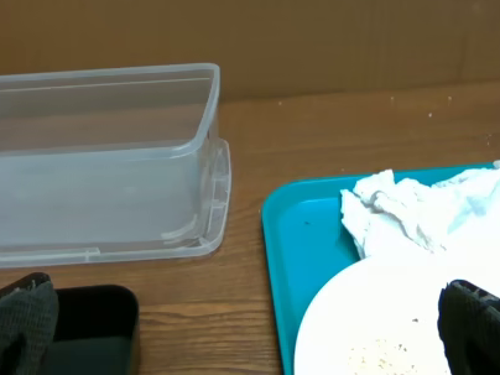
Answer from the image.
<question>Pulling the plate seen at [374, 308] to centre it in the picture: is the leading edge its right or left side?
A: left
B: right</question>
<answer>A</answer>
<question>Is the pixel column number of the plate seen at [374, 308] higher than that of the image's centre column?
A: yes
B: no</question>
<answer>A</answer>
